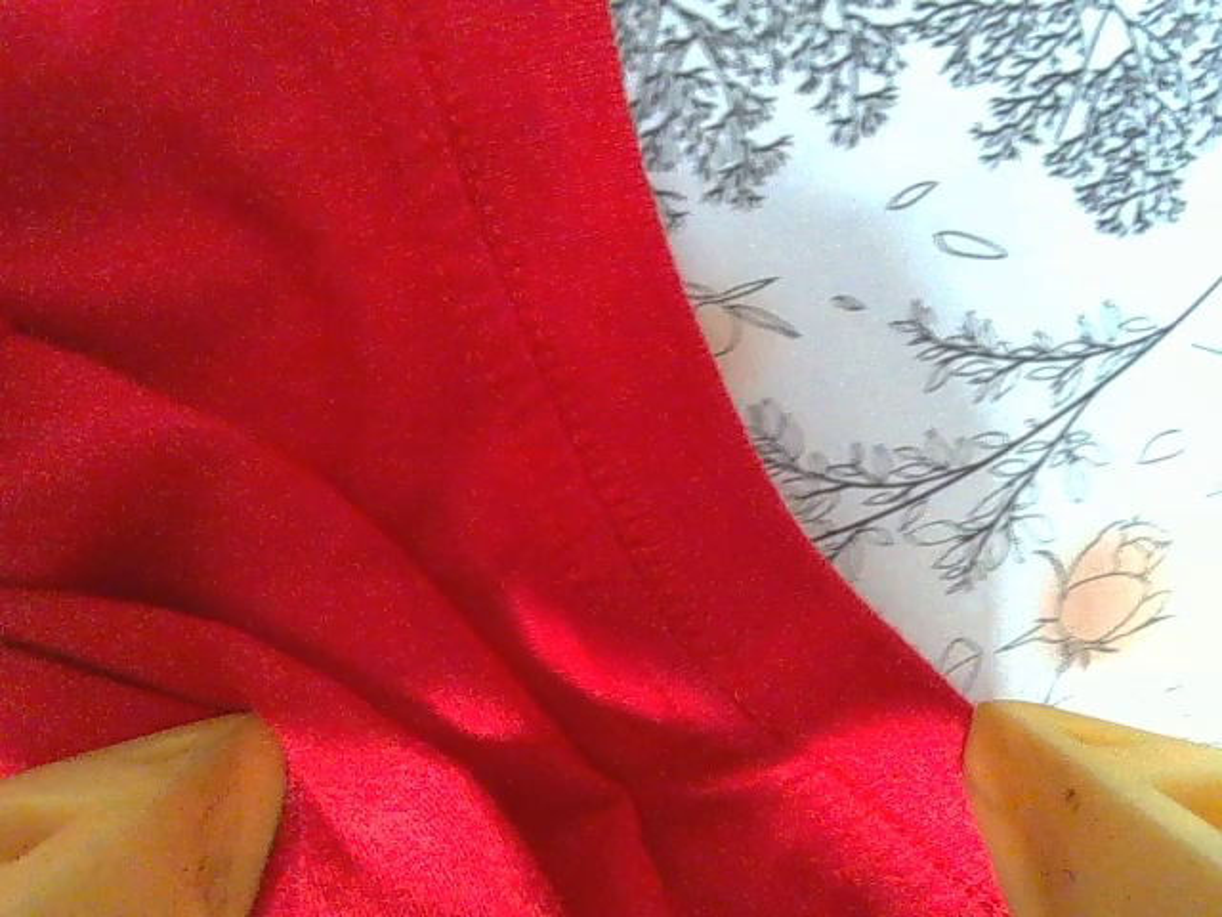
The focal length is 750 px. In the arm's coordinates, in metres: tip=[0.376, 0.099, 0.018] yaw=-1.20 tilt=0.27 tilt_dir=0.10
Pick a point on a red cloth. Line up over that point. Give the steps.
Red cloth: pixel (379, 467)
Spot straight below the gripper: (623, 728)
Gap right in the image ≈ -0.029 m
Gap up in the image ≈ 0.036 m
Image right, in the arm's axes = (cos(yaw), sin(yaw)) = (cos(-1.20), sin(-1.20)) = (0.362, -0.932)
Image up, in the arm's axes = (-sin(yaw), cos(yaw)) = (0.932, 0.362)
Move = gap right · image right + gap up · image up = -0.029 · (0.362, -0.932) + 0.036 · (0.932, 0.362) = (0.023, 0.040) m
Goal = tip + move = (0.376, 0.099) + (0.023, 0.040) = (0.399, 0.139) m
Length of the move = √(0.023² + 0.040²) = 0.046 m
Lined up before the move (within 0.02 m)? 0.046 ≥ 0.02, so no
